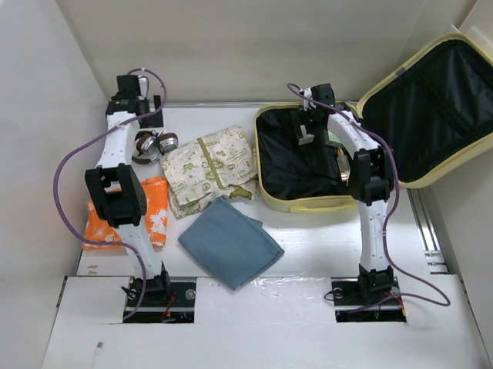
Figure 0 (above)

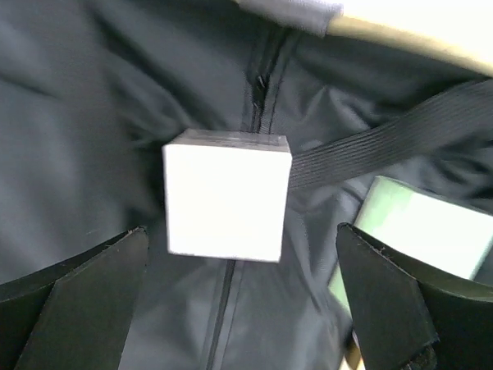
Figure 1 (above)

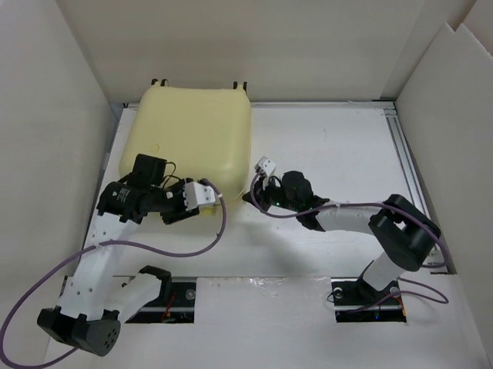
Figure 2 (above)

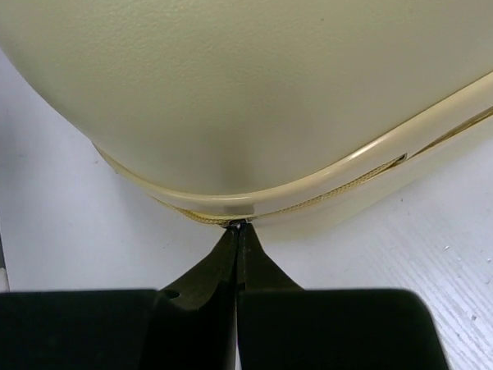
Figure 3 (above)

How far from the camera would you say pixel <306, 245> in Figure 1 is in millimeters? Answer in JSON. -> {"estimate_mm": 212}
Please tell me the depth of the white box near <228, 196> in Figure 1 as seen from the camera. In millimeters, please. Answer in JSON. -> {"estimate_mm": 166}
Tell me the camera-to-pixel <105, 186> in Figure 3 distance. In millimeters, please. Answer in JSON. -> {"estimate_mm": 313}
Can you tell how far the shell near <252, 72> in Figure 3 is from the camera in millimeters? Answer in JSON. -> {"estimate_mm": 104}
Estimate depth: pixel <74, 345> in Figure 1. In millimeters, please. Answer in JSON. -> {"estimate_mm": 88}
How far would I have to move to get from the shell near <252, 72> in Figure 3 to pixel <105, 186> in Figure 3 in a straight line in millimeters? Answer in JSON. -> {"estimate_mm": 253}
